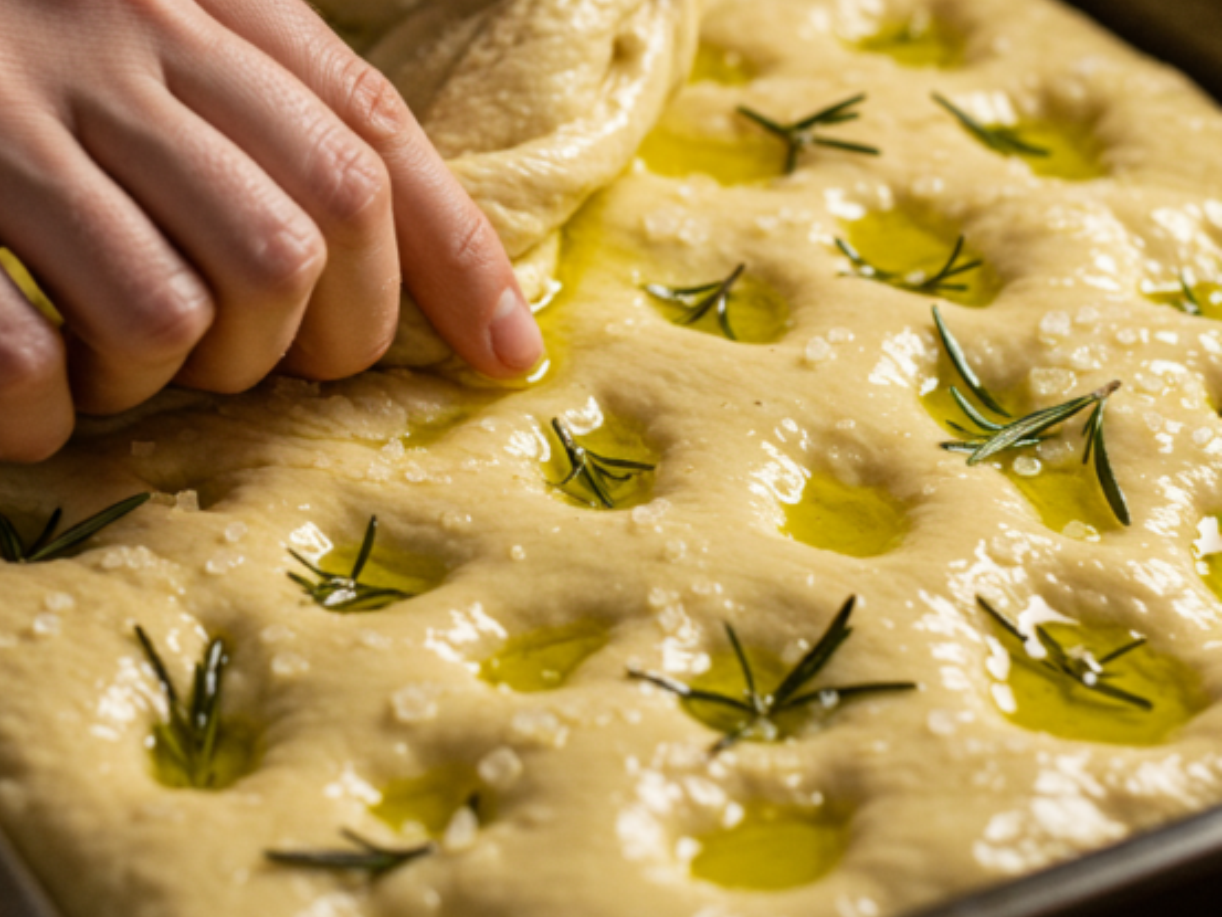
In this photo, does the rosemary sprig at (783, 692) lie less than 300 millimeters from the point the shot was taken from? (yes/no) No
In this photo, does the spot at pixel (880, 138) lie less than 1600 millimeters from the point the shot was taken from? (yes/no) Yes
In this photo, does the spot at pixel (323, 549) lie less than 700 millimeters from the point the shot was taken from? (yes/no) Yes
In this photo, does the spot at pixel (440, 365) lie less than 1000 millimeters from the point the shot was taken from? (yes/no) Yes
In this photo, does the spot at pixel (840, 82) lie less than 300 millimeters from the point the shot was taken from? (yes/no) No
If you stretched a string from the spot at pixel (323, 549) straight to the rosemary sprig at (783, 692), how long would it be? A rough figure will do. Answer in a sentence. The rosemary sprig at (783, 692) lies at a distance from the spot at pixel (323, 549) of about 8 centimeters.
